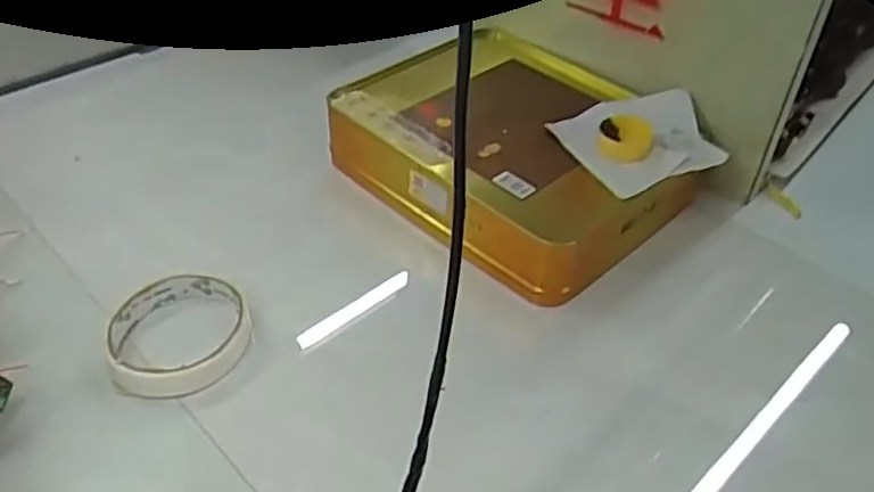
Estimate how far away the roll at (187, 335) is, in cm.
46.3
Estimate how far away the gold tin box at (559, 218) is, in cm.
58.9
